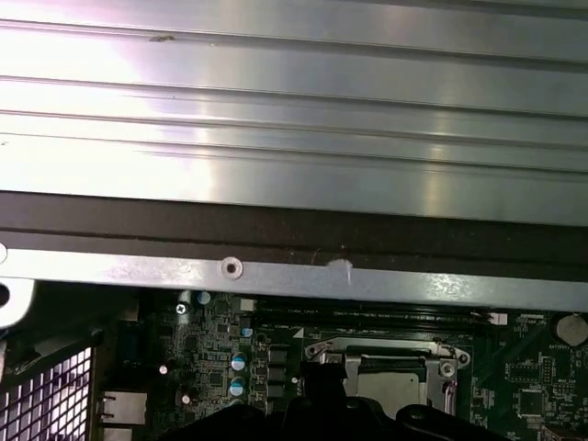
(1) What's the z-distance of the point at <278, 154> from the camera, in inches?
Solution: I'd say 9.9 inches.
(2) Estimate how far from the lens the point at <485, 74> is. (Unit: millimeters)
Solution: The depth is 252 millimeters.
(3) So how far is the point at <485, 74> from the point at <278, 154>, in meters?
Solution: About 0.155 meters.
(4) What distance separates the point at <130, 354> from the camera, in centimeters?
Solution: 21.4 centimeters, roughly.
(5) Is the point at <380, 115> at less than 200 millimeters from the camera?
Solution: Nope.
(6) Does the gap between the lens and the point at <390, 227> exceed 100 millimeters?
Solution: Nope.
